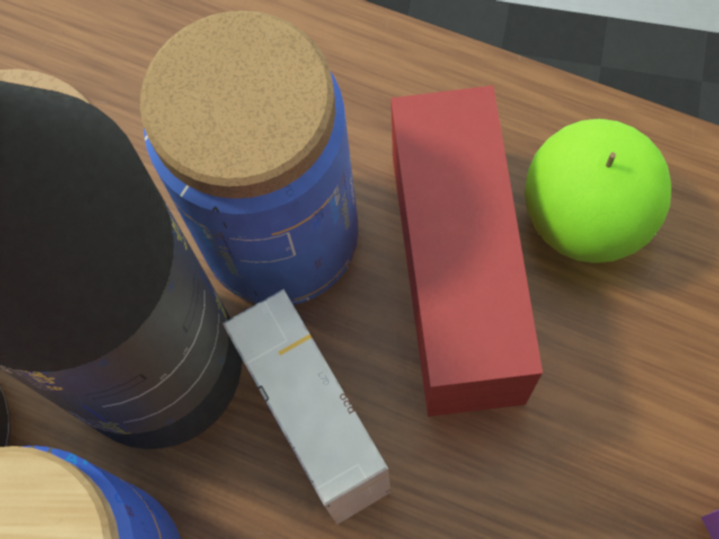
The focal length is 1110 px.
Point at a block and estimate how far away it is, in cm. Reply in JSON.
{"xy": [463, 252], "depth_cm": 43.0}
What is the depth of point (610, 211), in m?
0.444
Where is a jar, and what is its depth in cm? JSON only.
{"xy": [254, 153], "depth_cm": 36.2}
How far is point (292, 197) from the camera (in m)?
0.377
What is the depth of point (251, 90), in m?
0.369
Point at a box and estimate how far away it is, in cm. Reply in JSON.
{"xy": [310, 406], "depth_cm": 40.1}
